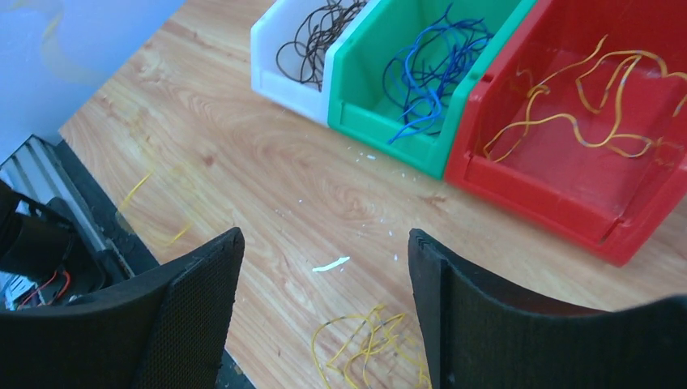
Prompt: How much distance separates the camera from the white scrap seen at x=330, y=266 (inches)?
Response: 11.5 in

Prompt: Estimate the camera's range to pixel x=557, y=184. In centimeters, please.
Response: 25.6 cm

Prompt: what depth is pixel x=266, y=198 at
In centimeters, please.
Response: 35.2 cm

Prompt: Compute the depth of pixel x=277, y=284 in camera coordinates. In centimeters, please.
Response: 30.3 cm

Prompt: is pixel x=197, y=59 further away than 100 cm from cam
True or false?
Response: False

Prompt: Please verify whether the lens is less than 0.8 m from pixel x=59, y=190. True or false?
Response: True

